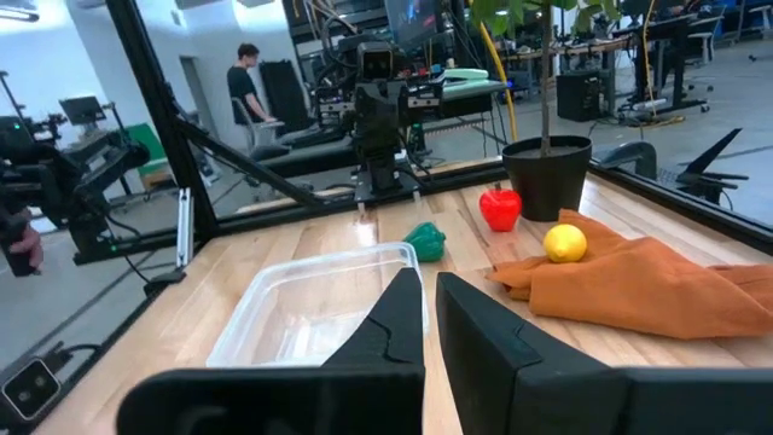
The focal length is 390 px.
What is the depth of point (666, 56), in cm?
379.6
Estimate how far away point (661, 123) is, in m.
3.584
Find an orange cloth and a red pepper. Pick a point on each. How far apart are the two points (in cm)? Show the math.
Orange cloth: pixel (634, 288), depth ≈ 33.0 cm
Red pepper: pixel (500, 199), depth ≈ 53.0 cm
Offset in the image plane ≈ 10.2 cm
Depth offset = 53.0 − 33.0 = 20.0 cm
Distance = √(offset in the image plane² + depth offset²) = √(10.2² + 20.0²) = 22.5 cm
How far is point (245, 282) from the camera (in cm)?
56.2
